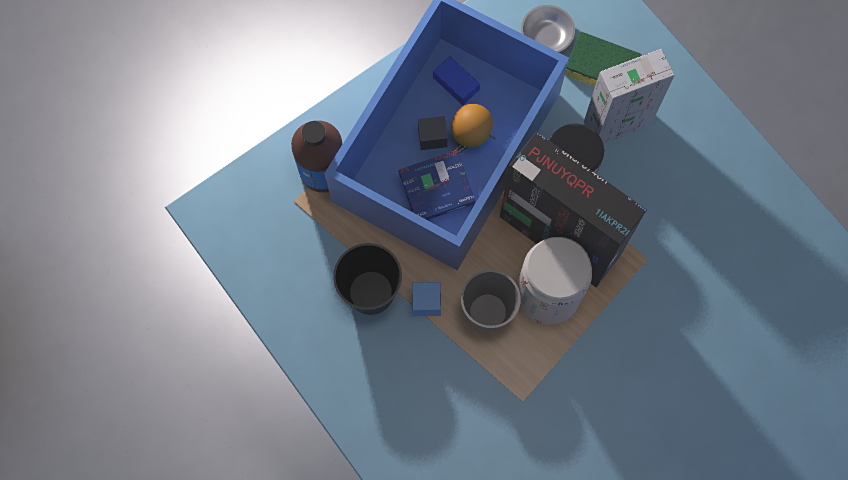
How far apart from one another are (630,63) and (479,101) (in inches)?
9.91

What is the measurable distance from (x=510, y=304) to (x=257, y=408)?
100.9 centimetres

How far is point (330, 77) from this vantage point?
2641 millimetres

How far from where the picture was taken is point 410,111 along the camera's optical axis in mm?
1686

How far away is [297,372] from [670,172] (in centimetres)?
58.7

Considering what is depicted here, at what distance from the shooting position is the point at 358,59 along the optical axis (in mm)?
2652

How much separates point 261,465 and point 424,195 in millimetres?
999

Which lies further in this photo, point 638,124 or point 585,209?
point 638,124

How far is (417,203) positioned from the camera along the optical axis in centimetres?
161.4

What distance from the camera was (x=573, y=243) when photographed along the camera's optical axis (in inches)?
58.53

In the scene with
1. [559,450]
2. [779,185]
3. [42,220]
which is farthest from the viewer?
[42,220]

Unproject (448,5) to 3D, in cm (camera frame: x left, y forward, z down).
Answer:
(-3.3, 160.7, -31.7)

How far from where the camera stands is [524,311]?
1.592 m

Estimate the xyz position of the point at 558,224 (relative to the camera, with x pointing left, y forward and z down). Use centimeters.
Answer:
(-17.0, 150.1, -2.0)

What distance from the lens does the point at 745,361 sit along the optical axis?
1.589 metres

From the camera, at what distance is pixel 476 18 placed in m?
1.598

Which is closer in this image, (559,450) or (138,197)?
(559,450)
